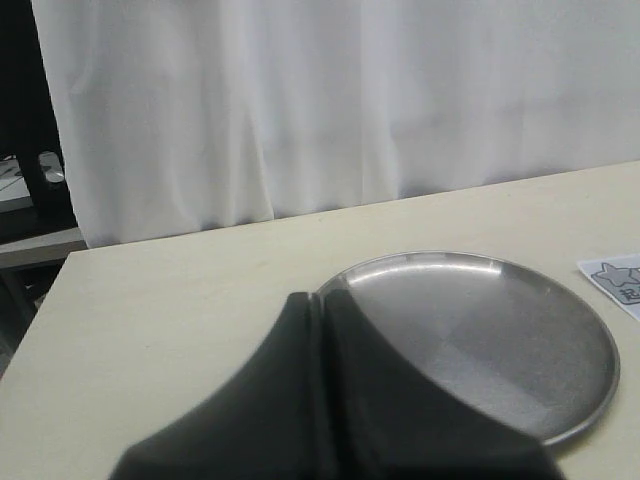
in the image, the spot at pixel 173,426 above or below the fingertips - below
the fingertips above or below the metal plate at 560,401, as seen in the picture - above
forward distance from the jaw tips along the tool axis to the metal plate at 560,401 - 18 centimeters
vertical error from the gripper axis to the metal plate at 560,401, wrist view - 17 centimeters down
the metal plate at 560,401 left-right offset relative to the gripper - 17 centimeters to the right
